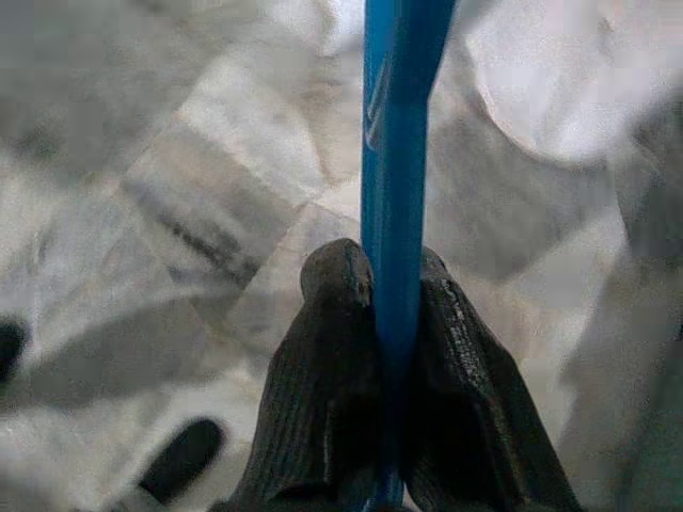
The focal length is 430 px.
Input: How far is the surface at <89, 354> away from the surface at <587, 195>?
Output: 92.9 cm.
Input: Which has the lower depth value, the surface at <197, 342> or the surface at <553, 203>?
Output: The surface at <197, 342>.
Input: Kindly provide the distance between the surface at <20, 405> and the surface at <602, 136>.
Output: 105.9 cm.
